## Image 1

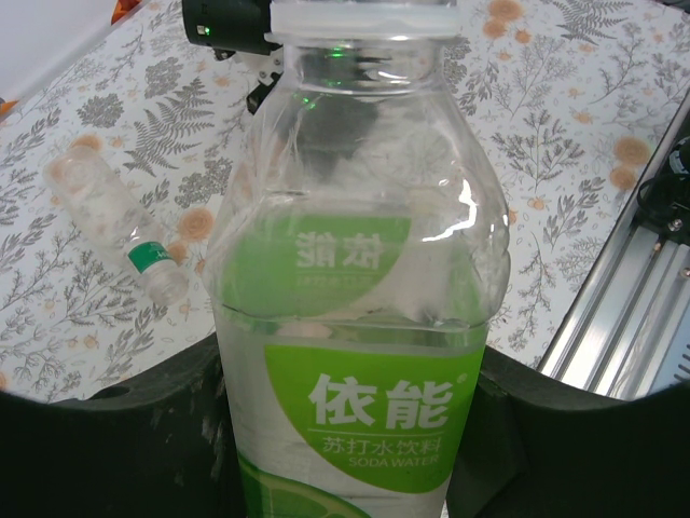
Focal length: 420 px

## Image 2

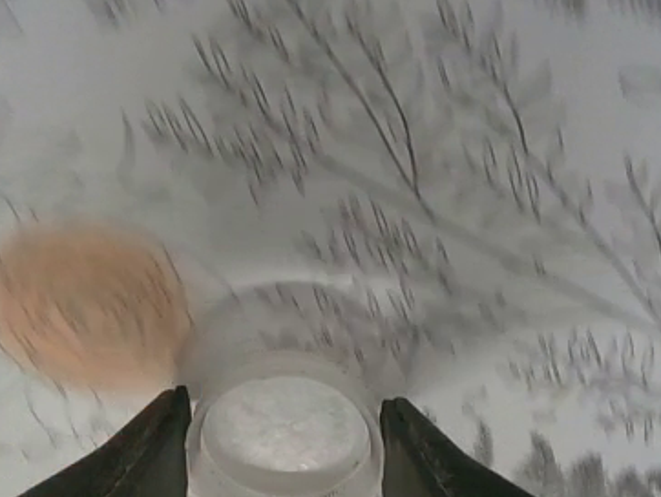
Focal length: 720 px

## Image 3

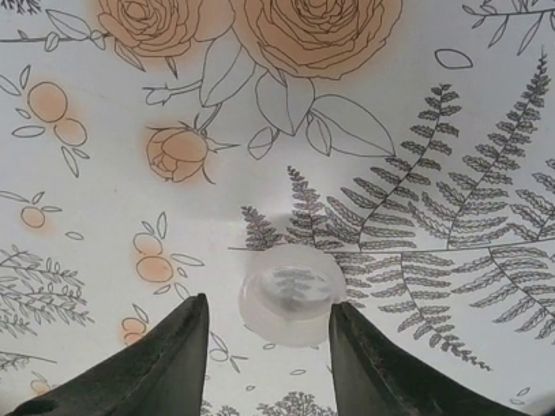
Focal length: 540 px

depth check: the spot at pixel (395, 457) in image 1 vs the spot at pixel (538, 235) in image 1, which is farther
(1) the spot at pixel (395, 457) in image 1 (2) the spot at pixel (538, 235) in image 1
(2) the spot at pixel (538, 235) in image 1
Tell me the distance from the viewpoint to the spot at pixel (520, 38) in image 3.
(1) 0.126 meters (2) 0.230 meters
(1) 0.126 meters
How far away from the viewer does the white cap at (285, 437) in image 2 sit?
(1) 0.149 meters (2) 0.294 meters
(1) 0.149 meters
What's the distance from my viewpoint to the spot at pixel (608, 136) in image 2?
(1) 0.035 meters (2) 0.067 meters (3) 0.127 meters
(3) 0.127 meters
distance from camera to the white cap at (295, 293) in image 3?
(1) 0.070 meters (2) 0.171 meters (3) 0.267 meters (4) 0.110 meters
(2) 0.171 meters
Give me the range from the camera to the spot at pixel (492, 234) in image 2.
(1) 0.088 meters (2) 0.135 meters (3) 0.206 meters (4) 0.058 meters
(2) 0.135 meters
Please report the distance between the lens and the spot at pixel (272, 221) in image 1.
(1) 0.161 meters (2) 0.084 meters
(2) 0.084 meters
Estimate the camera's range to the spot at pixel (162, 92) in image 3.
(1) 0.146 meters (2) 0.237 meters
(1) 0.146 meters
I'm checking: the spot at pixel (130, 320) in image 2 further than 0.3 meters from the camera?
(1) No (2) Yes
(1) No
